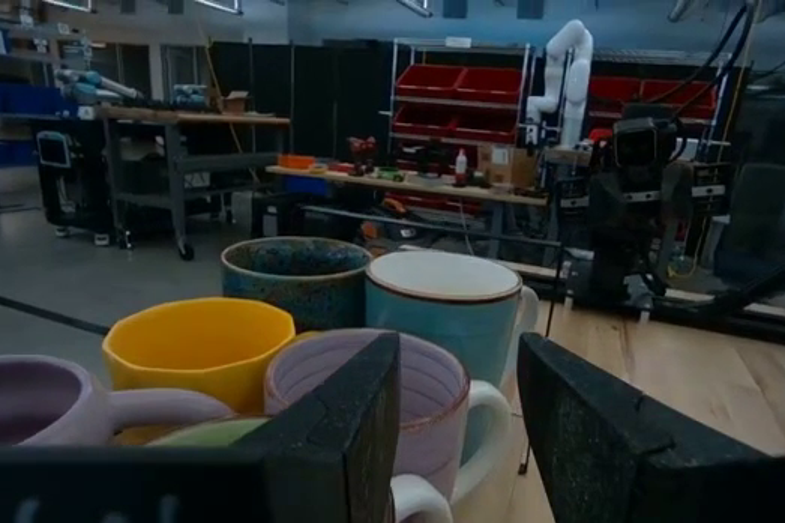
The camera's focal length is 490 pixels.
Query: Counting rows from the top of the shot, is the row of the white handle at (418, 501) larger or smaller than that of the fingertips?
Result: larger
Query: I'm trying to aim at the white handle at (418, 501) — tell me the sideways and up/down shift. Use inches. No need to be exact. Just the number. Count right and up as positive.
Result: +0, -3
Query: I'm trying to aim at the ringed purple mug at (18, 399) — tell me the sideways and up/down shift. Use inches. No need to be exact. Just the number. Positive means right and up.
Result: -7, -2
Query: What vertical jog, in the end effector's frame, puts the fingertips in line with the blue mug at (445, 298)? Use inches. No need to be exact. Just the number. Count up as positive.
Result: -2
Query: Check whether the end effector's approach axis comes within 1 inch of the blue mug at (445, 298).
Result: nope
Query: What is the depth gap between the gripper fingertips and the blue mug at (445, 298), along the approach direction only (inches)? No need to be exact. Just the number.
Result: 6
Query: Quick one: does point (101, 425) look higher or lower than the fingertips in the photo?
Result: lower
